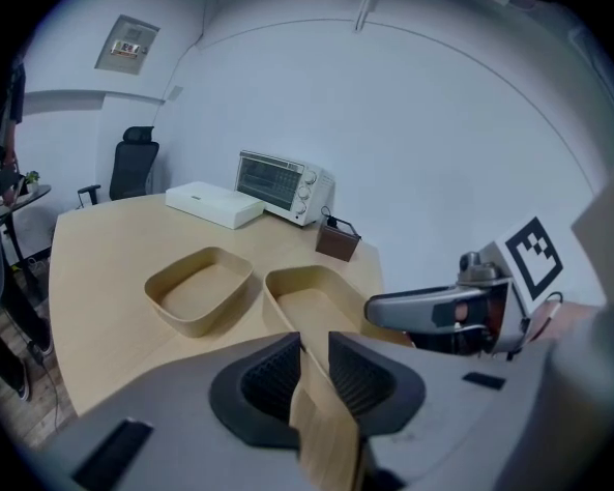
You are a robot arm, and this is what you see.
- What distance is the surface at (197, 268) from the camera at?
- 26.4 cm, roughly.
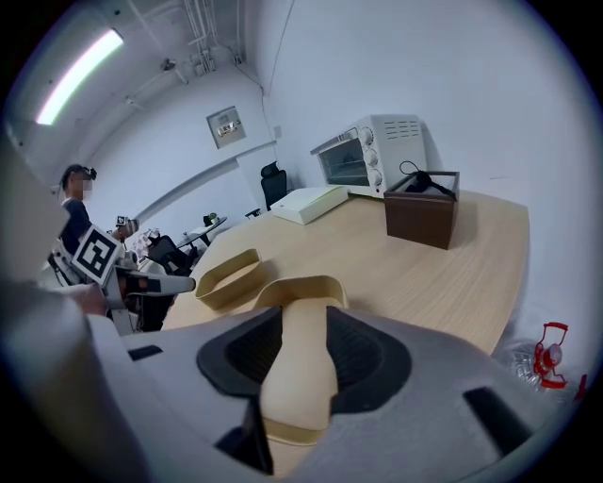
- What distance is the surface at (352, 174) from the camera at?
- 51.3 cm, roughly.
